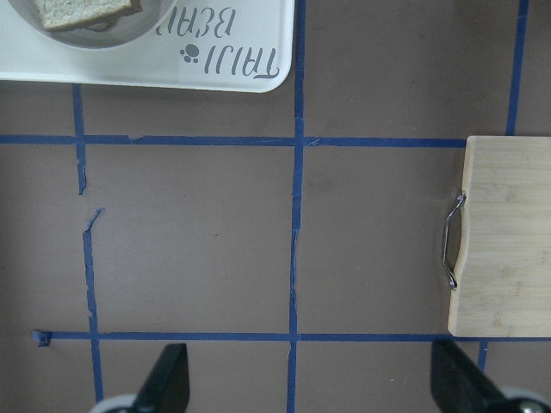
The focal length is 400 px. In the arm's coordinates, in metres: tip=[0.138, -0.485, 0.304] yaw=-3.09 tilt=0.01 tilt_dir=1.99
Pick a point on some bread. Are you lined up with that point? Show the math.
Bread: at (60, 15)
Going straight down, the gripper lands at: (287, 224)
Error right in the picture: about -0.220 m
Error up in the picture: about 0.223 m
Picture right, in the arm's axes = (cos(yaw), sin(yaw)) = (cos(-3.09), sin(-3.09)) = (-0.999, -0.052)
Picture up, in the arm's axes = (-sin(yaw), cos(yaw)) = (0.052, -0.999)
Move = error right * picture right + error up * picture up = -0.220 * (-0.999, -0.052) + 0.223 * (0.052, -0.999) = (0.231, -0.211) m
Target = tip + move = (0.138, -0.485) + (0.231, -0.211) = (0.369, -0.696) m
Length of the move = sqrt(0.231^2 + (-0.211)^2) = 0.313 m
Lined up (within 0.02 m)? 0.313 >= 0.02, so no
